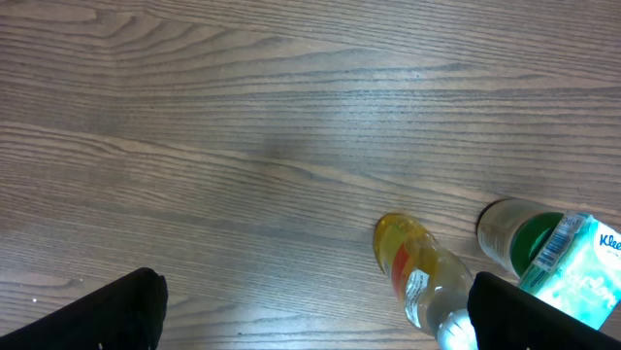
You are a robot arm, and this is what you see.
The sideways direction that takes the gripper toward the teal packet near <572, 275> is right.
In camera directions, the small white barcode label near <555, 248> must be moved to the teal packet near <572, 275> by 0.5 cm right, 1.7 cm down and 0.9 cm back.
